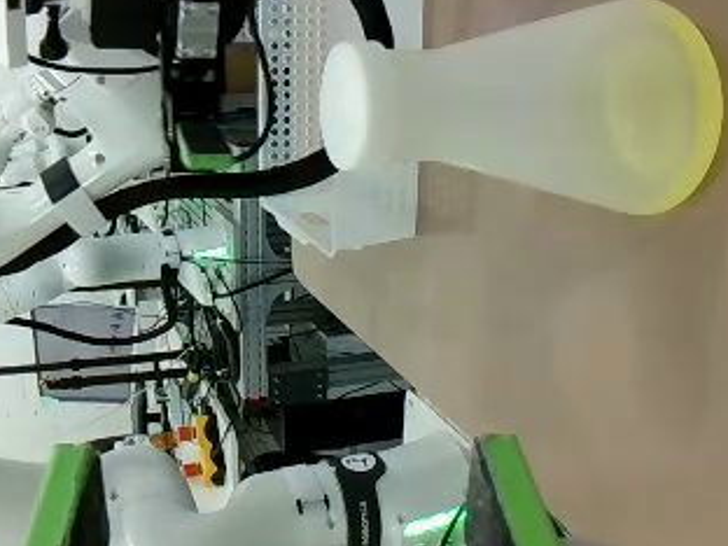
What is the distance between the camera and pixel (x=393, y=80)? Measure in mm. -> about 315 mm
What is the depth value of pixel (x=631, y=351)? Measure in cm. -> about 44.0 cm
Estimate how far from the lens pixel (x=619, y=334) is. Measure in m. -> about 0.448 m
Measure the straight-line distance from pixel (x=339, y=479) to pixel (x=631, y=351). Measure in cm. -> about 46.5 cm
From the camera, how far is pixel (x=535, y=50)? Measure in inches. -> about 13.2 in
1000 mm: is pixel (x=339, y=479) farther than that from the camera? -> nope
